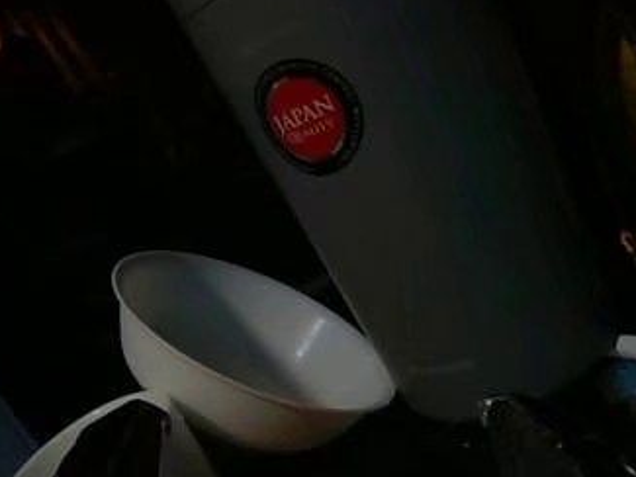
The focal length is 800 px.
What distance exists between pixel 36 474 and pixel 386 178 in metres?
0.202

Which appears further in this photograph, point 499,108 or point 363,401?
point 363,401

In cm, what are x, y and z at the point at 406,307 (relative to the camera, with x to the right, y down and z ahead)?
(3.8, 3.0, 34.8)

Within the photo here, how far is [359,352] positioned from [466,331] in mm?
96

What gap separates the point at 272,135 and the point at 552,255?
0.129 m

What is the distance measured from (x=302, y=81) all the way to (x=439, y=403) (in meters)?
0.159

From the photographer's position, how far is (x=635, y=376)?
0.372m

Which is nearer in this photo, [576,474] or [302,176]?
[576,474]

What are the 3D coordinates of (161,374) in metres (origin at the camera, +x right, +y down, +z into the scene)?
(-0.070, 0.060, 0.350)

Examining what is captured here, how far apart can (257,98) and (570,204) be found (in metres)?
0.146

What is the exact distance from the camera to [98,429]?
96 mm

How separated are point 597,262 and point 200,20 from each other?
20.7 cm

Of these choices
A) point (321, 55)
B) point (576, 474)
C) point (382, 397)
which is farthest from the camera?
point (382, 397)

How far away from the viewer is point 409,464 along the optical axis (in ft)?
1.178

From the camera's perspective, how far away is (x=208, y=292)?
448mm

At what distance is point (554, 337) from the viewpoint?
0.350m

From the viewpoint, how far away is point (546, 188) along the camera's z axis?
1.135 ft

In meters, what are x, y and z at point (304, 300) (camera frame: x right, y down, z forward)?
(-0.008, 0.035, 0.468)

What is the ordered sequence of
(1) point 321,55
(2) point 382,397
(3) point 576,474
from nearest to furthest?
(3) point 576,474, (1) point 321,55, (2) point 382,397

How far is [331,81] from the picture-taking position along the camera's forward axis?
1.014ft

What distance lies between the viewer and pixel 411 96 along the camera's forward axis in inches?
12.33

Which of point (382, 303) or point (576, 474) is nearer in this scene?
point (576, 474)

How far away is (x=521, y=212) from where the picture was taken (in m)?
0.337
